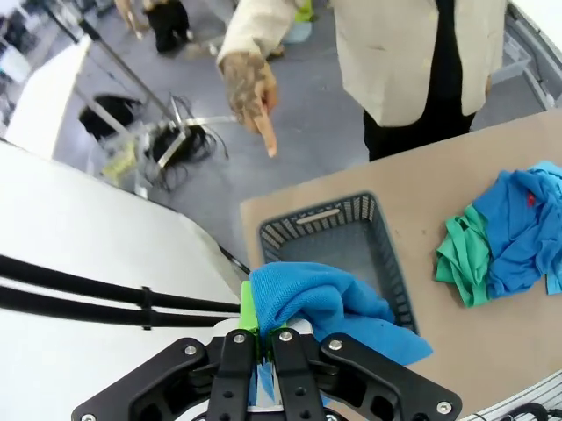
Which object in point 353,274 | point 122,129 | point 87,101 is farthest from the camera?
point 122,129

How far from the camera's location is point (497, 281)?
459 millimetres

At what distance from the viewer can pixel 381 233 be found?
0.564 metres

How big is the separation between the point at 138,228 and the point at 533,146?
4.492ft

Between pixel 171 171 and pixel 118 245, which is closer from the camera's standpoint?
pixel 118 245

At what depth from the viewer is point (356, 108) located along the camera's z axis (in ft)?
5.641

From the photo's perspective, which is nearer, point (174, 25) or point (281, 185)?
point (281, 185)

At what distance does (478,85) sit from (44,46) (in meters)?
6.271

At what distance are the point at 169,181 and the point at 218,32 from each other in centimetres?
138.1

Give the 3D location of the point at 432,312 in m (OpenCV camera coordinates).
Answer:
(0.305, 0.186, 0.547)

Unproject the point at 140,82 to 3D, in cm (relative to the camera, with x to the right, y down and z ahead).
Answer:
(-69.2, -69.0, 145.0)

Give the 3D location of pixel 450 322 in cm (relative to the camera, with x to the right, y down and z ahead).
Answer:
(34.0, 20.5, 52.9)

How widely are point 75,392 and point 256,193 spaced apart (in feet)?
4.651

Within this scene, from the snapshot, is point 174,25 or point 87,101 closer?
point 87,101

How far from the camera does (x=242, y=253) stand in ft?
5.471

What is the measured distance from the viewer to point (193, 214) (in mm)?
1834

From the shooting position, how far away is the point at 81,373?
1.530 feet

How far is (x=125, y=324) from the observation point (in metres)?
0.397

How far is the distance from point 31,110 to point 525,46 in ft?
9.812

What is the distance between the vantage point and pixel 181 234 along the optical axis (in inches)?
63.07

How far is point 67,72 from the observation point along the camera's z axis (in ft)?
4.338

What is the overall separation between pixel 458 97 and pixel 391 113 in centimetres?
17.9

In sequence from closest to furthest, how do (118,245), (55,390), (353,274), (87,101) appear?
1. (55,390)
2. (353,274)
3. (118,245)
4. (87,101)
